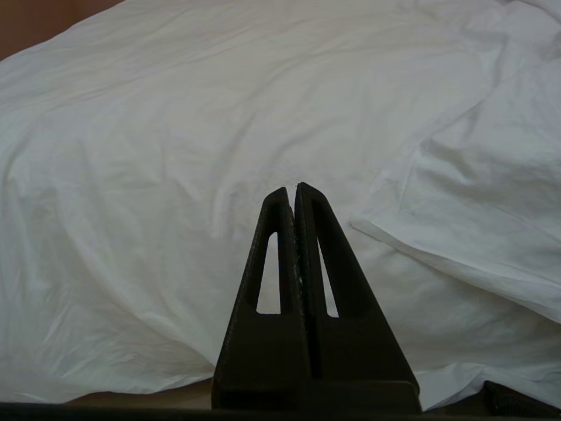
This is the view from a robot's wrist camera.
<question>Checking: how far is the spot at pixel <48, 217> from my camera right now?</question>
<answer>47.4cm</answer>
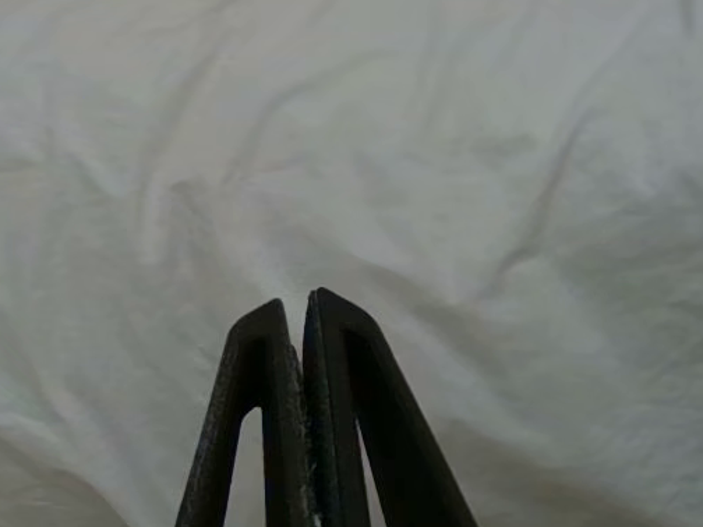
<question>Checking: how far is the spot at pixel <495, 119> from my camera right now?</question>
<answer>57.9cm</answer>
